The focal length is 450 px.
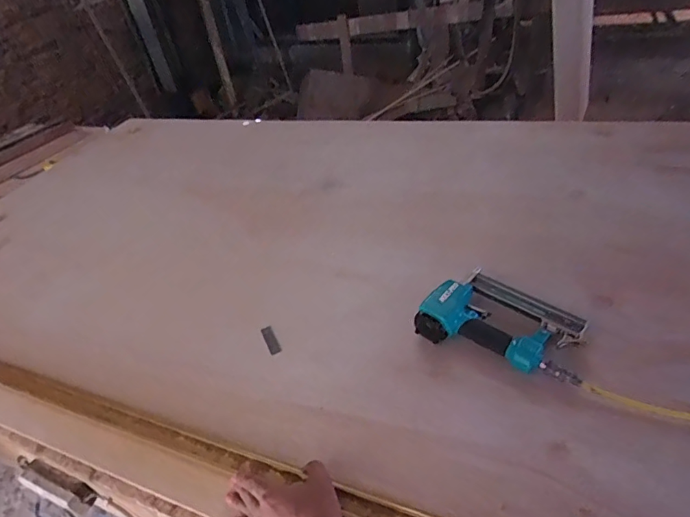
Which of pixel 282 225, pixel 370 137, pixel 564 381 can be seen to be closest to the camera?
pixel 564 381

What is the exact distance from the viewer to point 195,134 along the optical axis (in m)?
1.565

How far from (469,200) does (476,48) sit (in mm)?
1861

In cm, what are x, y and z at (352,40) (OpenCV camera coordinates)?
(4.2, -126.2, 262.6)

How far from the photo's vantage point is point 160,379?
0.812 m

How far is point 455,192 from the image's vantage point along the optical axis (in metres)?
1.146

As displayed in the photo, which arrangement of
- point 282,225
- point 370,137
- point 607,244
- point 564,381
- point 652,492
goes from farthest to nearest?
point 370,137 → point 282,225 → point 607,244 → point 564,381 → point 652,492

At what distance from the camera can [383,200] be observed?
1102 millimetres

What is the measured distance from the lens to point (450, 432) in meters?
0.647

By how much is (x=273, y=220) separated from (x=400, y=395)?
530mm

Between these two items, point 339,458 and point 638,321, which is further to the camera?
point 638,321

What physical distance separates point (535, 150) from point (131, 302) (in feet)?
3.537

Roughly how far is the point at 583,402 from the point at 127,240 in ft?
3.427

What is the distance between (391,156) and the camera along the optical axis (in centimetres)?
127.0

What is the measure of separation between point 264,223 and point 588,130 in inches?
34.12

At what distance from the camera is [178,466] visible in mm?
664

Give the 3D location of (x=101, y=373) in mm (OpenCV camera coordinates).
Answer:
(-445, 210, 830)

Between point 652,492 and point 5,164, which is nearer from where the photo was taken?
point 652,492

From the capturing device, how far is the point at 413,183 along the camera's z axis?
3.848 feet

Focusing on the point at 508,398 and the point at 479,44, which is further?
the point at 479,44

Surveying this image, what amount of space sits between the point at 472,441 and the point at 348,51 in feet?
8.446

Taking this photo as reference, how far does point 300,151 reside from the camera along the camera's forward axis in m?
1.345

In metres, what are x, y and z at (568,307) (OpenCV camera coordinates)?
(0.385, 0.084, 0.783)
